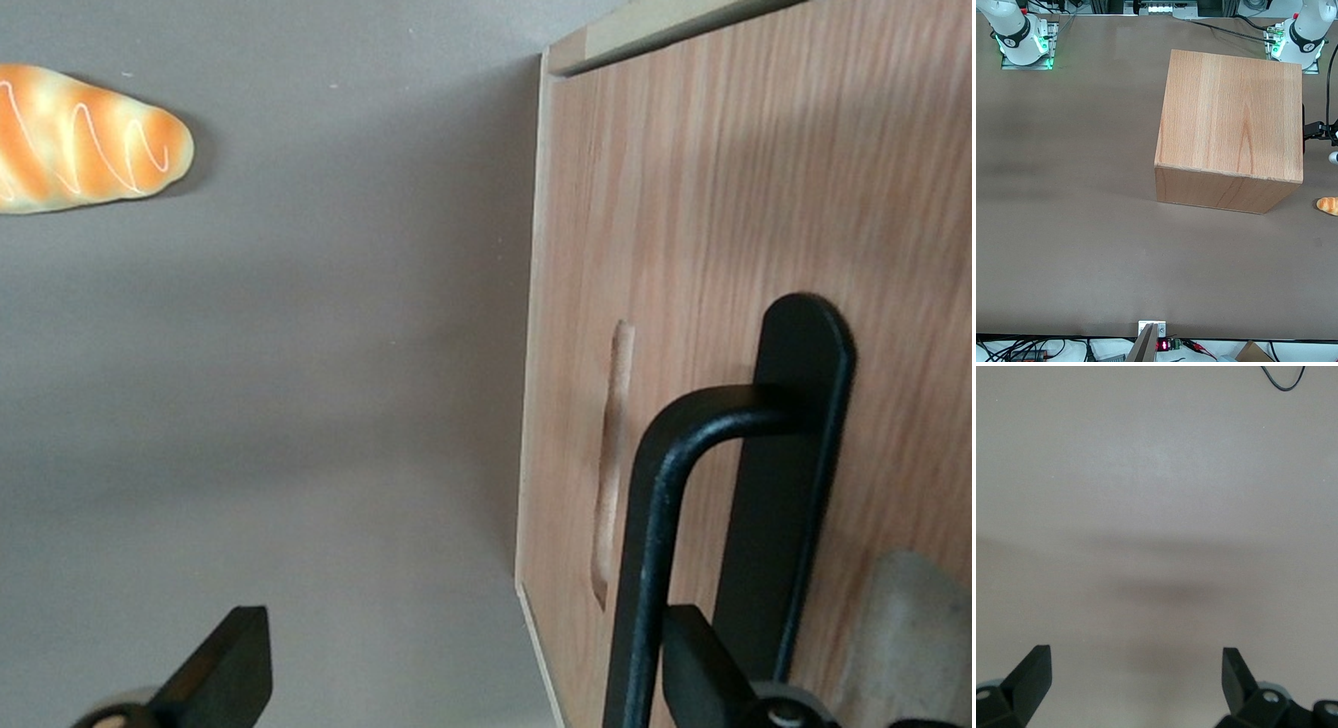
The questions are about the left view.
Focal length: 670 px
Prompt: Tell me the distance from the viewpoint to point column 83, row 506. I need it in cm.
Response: About 39.2cm.

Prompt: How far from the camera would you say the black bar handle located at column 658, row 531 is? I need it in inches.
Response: About 5.6in.

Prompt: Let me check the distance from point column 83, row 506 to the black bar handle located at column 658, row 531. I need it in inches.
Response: About 14.7in.

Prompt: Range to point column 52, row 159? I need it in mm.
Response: About 304mm.

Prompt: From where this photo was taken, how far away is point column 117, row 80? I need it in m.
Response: About 0.328m.

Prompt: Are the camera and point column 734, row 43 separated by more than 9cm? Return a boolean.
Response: True

